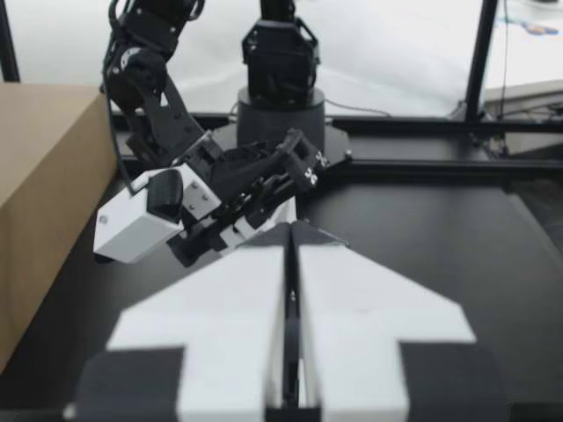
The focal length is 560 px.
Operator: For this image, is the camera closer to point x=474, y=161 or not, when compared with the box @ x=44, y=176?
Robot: no
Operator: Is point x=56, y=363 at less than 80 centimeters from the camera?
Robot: yes
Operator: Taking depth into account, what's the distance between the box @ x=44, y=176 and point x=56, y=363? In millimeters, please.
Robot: about 174 millimeters
